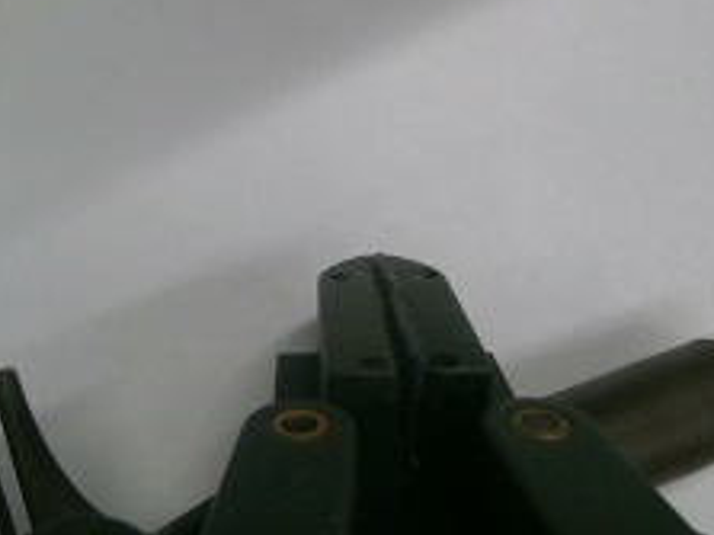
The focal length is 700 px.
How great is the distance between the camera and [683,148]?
14.6cm

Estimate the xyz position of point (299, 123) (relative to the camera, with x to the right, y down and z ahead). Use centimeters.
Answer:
(-1.0, -2.5, 12.2)

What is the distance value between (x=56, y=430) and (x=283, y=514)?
0.167 feet

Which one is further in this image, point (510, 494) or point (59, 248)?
point (59, 248)

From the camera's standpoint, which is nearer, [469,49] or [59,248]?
[59,248]

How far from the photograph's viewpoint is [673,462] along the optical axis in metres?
0.10

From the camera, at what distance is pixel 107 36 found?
116mm

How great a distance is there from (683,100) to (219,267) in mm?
104

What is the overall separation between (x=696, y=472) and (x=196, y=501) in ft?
0.27

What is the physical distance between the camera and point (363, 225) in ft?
0.39

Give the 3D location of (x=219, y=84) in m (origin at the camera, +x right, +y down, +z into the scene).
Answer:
(-0.024, -0.031, 0.119)

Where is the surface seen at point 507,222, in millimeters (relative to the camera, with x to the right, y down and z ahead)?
(27, -8, 127)

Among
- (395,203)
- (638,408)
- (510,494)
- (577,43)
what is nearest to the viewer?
(510,494)

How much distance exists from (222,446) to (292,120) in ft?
0.19

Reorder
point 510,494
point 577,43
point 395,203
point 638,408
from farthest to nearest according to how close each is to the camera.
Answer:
point 577,43 → point 395,203 → point 638,408 → point 510,494

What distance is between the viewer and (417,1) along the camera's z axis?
0.453 feet

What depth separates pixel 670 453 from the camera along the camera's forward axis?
0.329 feet

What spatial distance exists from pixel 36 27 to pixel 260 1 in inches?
1.55

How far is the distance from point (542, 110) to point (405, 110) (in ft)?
0.09

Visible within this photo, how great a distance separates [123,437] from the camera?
96 mm

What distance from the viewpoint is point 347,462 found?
0.07 m

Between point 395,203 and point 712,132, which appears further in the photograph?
point 712,132

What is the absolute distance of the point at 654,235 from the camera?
5.37 inches
